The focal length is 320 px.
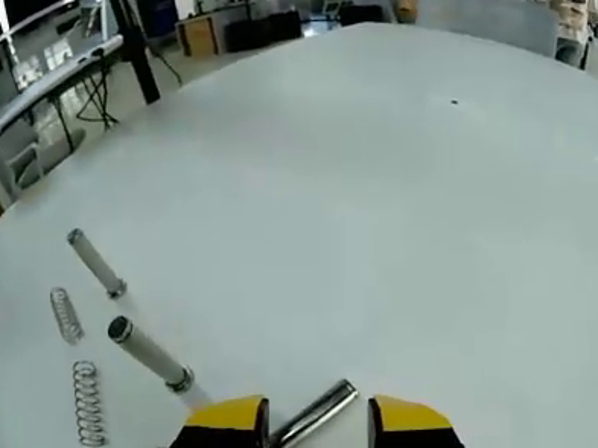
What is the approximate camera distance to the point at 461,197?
0.221 meters

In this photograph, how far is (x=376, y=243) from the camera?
0.200 m

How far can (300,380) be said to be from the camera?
0.141 m

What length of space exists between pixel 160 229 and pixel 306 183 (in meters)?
0.125

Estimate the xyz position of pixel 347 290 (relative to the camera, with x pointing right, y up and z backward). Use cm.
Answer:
(2.7, -3.7, -17.7)

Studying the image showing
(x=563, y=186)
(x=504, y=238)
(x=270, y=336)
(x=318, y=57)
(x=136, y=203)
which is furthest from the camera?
(x=318, y=57)

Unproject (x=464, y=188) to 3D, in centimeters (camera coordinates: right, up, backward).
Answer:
(12.9, 3.1, -22.9)

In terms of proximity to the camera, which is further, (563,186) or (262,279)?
(563,186)

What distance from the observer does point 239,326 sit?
0.556 feet

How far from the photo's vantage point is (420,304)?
162 mm

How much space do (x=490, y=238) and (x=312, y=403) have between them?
15.4 centimetres

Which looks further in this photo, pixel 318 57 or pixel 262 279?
pixel 318 57

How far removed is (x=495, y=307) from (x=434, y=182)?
118 mm

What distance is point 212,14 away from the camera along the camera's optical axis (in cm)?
415.6

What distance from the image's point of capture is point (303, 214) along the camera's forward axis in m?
0.232

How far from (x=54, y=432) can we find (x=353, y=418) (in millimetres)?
184

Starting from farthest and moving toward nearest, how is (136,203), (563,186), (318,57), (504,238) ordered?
(318,57) > (136,203) > (563,186) > (504,238)

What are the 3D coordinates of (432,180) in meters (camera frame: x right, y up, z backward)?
(0.106, 0.036, -0.240)

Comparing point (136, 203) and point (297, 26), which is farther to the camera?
point (297, 26)

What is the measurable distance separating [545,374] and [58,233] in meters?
0.429

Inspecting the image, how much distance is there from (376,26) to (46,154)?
6.622 ft

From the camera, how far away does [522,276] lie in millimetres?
162

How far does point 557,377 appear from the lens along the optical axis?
111 mm
